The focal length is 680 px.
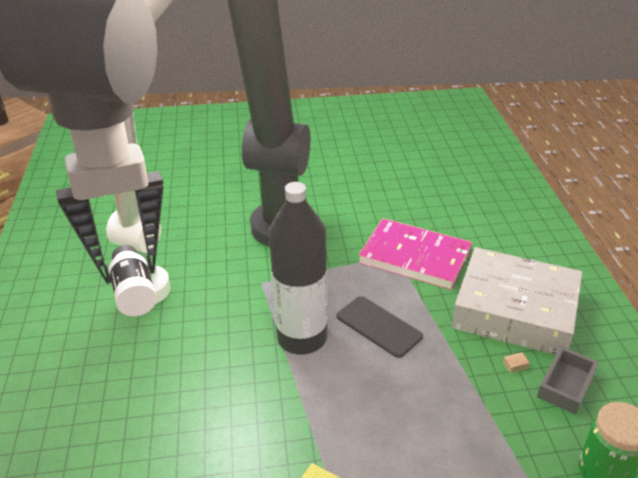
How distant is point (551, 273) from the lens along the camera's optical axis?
1.220 metres

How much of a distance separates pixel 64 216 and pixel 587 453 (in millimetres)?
1119

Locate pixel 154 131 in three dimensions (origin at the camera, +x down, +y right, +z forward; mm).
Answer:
(-274, -418, 1762)

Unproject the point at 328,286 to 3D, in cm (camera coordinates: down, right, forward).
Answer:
(9.1, 1.9, 129.0)

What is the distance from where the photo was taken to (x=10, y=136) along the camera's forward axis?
7.133 feet

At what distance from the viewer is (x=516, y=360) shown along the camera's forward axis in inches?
43.96

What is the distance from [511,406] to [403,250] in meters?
0.390

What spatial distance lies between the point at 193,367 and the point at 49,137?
888 millimetres

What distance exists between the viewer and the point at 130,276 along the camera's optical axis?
0.772 m

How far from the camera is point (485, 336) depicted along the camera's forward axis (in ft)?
3.871

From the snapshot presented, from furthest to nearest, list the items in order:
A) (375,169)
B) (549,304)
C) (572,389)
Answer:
(375,169)
(549,304)
(572,389)

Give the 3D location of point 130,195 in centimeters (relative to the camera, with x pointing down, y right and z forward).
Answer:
(-7.1, -30.8, 113.6)

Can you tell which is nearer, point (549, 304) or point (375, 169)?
point (549, 304)

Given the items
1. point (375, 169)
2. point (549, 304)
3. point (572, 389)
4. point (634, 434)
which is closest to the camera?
point (634, 434)

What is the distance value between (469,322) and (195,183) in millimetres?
725

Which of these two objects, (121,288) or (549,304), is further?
(549,304)

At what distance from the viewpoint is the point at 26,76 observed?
0.625 m

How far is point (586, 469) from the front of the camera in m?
0.945

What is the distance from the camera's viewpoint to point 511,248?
4.499 ft

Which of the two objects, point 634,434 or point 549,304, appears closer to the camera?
point 634,434

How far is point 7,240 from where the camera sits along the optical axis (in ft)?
4.655

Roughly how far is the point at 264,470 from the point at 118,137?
1.778ft

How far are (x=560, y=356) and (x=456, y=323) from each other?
0.597ft
